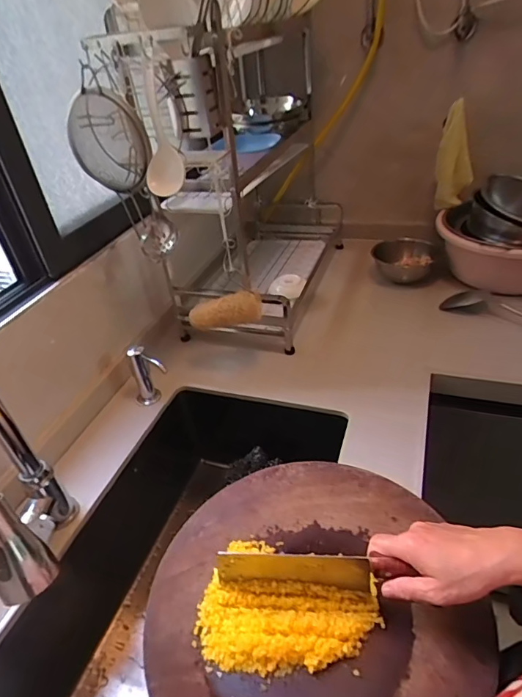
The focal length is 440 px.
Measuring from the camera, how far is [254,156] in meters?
0.918

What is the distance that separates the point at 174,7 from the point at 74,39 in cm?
31.6

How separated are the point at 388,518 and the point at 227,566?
215 millimetres

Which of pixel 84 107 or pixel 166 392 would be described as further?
pixel 166 392

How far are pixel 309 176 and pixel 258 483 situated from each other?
1.079 m

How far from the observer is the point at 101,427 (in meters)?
0.888

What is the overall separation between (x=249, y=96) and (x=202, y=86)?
557mm

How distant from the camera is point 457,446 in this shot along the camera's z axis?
2.992ft

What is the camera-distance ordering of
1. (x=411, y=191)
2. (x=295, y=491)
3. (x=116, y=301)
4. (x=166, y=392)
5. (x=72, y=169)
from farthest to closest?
(x=411, y=191)
(x=116, y=301)
(x=166, y=392)
(x=72, y=169)
(x=295, y=491)

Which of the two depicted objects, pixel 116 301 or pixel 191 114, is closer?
pixel 191 114

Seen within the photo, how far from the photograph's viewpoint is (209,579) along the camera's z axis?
1.760ft

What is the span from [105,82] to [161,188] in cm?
16.3

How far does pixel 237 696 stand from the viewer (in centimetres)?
43.9

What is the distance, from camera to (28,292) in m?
0.748

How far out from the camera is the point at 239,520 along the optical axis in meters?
0.593

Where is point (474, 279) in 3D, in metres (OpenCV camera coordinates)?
(0.499, -0.160, 1.034)

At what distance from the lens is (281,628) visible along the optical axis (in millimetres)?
460

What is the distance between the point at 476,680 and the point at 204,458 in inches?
26.54

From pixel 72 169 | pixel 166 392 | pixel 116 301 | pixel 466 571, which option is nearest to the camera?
pixel 466 571

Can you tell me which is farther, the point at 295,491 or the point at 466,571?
the point at 295,491

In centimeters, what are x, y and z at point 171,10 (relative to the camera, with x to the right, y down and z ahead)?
(-11.5, -43.5, 56.9)

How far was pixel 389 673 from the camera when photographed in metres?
0.437

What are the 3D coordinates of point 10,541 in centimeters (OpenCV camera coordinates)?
(-21.4, 16.5, 38.0)
